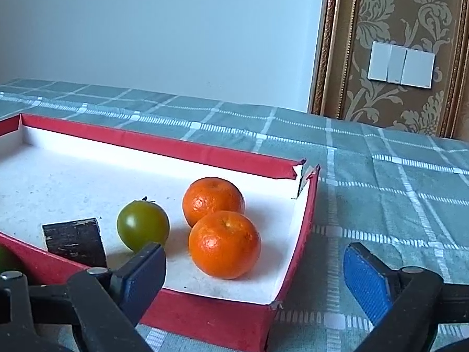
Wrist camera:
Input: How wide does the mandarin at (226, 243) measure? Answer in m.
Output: 0.044
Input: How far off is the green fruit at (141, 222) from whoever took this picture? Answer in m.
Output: 0.238
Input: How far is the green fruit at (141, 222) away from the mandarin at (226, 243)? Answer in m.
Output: 0.057
